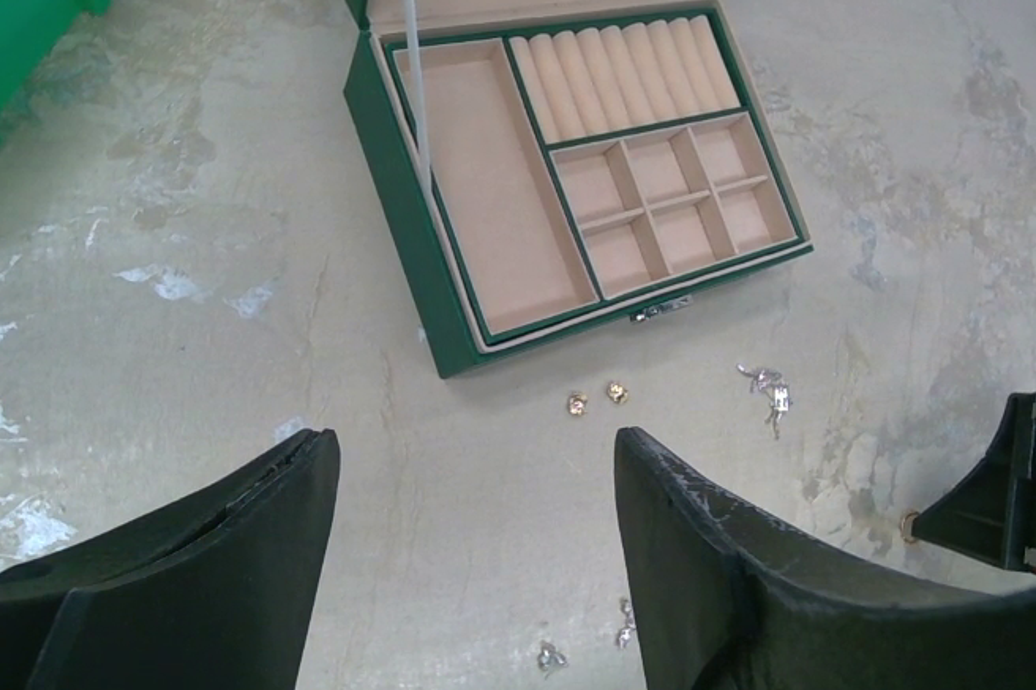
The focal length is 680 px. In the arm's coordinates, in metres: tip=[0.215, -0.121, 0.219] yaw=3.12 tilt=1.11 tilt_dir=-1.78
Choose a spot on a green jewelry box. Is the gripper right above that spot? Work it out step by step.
Green jewelry box: at (608, 204)
Going straight down, the gripper lands at: (345, 473)
Error right in the picture ≈ 0.129 m
Error up in the picture ≈ 0.146 m
Picture right, in the arm's axes = (cos(yaw), sin(yaw)) = (cos(3.12), sin(3.12)) = (-1.000, 0.022)
Picture up, in the arm's axes = (-sin(yaw), cos(yaw)) = (-0.022, -1.000)
Move = error right * picture right + error up * picture up = 0.129 * (-1.000, 0.022) + 0.146 * (-0.022, -1.000) = (-0.132, -0.143) m
Goal = tip + move = (0.215, -0.121) + (-0.132, -0.143) = (0.083, -0.264) m
Length of the move = sqrt((-0.132)^2 + (-0.143)^2) = 0.195 m
Lined up (within 0.02 m)? 0.195 >= 0.02, so no
